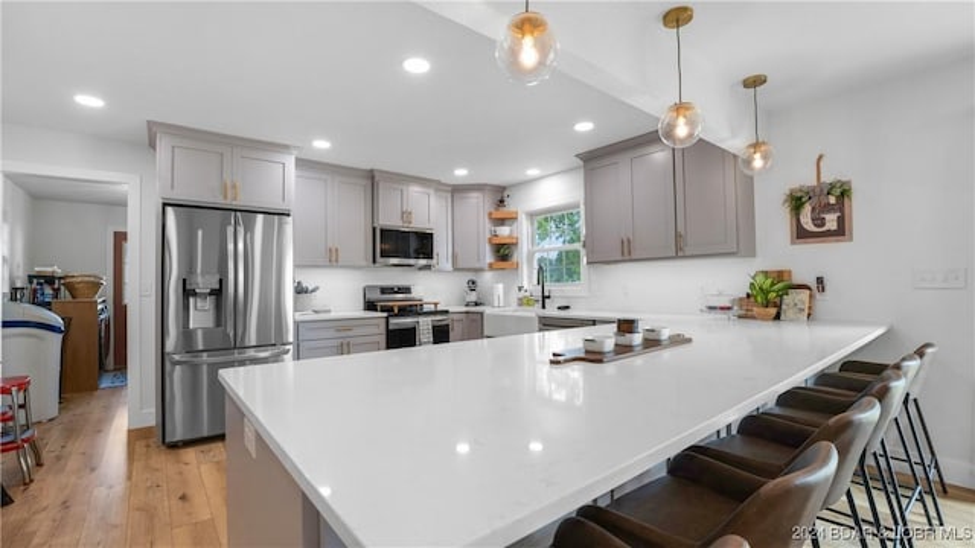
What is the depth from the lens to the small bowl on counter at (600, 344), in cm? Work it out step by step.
Opposite edges: (582, 344), (615, 344)
Physical size across the line of sight ≈ 12.0 cm
Size in the image = 615 − 582 = 33 px
Focal length ≈ 450 px
Distance = focal length × physical size / size in the image = 450 × 12.0 / 33 = 163.6 cm
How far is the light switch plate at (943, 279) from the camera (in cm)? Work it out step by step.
Opposite edges: (912, 278), (967, 278)
Physical size across the line of sight ≈ 30.6 cm
Size in the image = 967 − 912 = 55 px
Distance = focal length × physical size / size in the image = 450 × 30.6 / 55 = 250.4 cm
